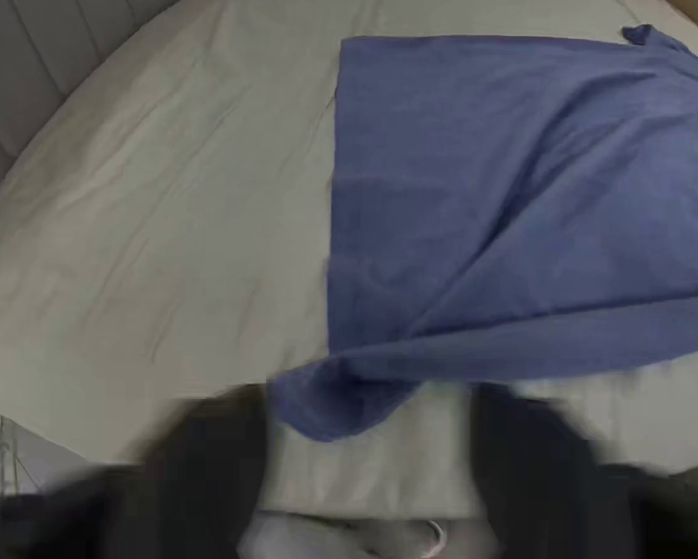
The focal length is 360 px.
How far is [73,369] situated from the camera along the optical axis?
0.717 ft

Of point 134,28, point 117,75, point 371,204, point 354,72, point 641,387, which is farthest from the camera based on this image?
point 134,28

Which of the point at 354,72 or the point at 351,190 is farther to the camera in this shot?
the point at 354,72

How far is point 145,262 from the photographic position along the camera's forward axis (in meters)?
0.258

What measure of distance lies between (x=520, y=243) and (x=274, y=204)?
18.0cm

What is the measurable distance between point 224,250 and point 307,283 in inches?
2.84

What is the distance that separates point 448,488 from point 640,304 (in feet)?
0.540

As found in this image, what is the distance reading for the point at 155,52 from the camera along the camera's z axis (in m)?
0.483

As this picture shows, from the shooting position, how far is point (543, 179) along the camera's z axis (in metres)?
0.234

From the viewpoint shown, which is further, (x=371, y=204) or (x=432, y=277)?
(x=371, y=204)

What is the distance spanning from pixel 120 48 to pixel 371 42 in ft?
1.936

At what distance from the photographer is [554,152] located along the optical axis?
0.810 feet

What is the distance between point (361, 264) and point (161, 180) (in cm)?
21.7

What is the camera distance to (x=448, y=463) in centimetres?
16.6

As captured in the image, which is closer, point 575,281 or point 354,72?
point 575,281

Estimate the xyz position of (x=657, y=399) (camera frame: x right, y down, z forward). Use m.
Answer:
(0.189, 0.082, 0.161)

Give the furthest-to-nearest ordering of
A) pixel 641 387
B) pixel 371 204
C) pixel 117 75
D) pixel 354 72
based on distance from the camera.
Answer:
pixel 117 75
pixel 354 72
pixel 371 204
pixel 641 387

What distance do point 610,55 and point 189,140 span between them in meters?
0.526

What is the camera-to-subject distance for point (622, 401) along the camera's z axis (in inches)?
6.62

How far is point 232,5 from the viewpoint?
549 millimetres

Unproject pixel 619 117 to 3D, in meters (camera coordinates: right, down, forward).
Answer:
(0.264, -0.152, 0.257)

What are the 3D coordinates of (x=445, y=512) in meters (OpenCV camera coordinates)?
(0.046, 0.119, 0.153)

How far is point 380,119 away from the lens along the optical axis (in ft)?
0.989
